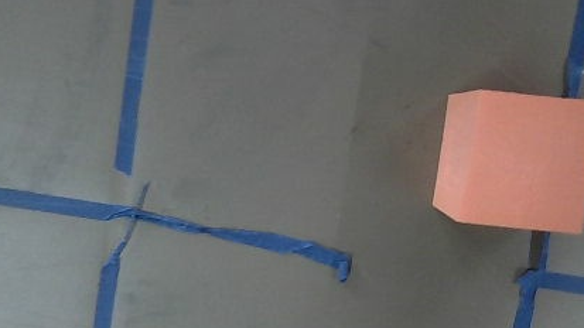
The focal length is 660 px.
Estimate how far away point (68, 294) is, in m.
0.376
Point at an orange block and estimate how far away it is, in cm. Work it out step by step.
Position in the image: (515, 161)
Endpoints: (510, 227), (523, 95)
Size in pixels = √((523 - 510)² + (227 - 95)²) = 133 px
Actual size ≈ 6.1 cm
Distance from the camera = focal length · actual size / size in pixels = 660 · 6.1 / 133 = 30.3 cm
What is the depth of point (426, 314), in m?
0.376
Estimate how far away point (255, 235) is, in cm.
37.1
